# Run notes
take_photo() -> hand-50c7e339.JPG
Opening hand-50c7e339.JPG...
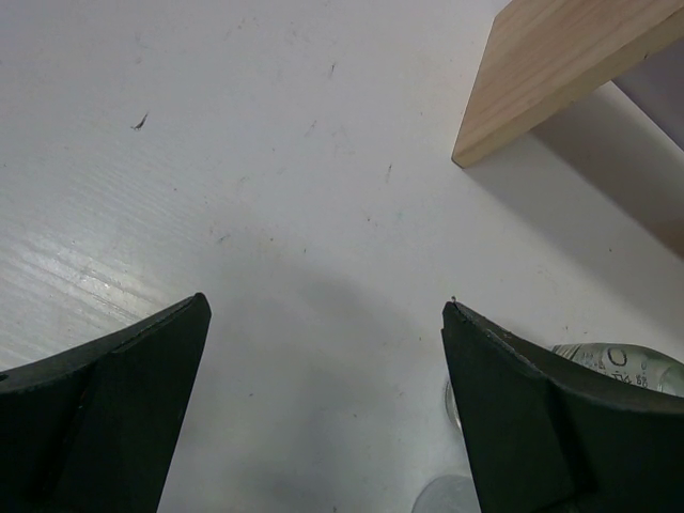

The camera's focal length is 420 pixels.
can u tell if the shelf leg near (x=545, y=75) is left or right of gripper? right
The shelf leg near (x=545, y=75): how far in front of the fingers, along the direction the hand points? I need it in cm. 20 cm
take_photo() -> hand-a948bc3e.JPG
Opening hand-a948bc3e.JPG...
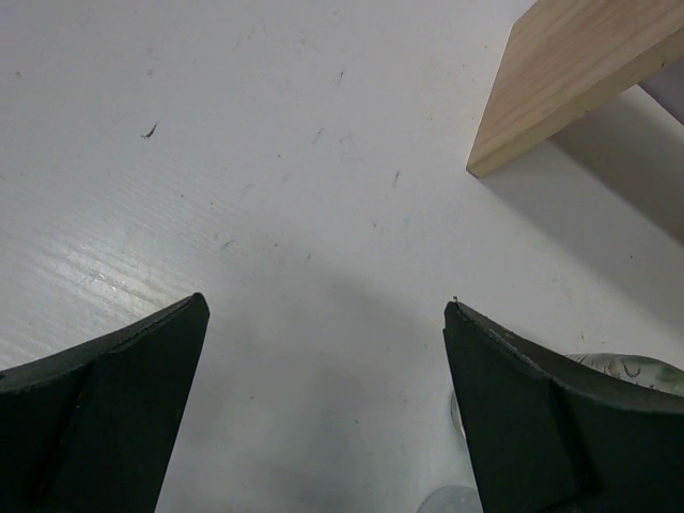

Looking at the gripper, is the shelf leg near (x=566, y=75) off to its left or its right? right
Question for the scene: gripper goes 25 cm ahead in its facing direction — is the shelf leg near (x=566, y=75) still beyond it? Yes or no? no
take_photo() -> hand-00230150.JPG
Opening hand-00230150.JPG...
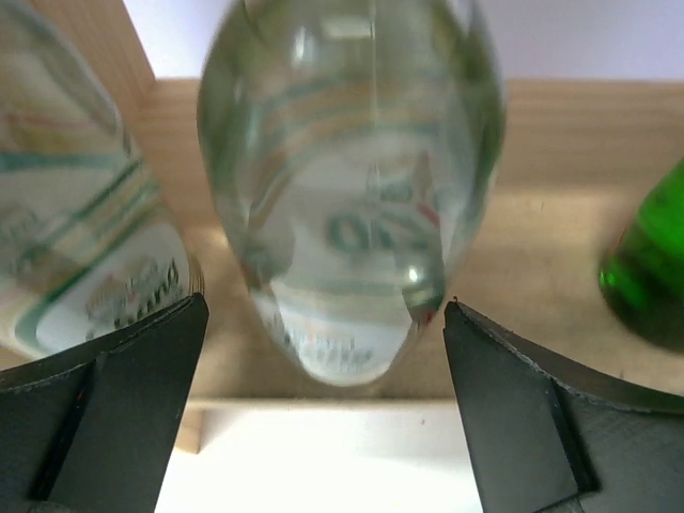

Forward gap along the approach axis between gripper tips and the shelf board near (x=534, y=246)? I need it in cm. 5 cm
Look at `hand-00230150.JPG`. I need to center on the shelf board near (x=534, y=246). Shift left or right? right
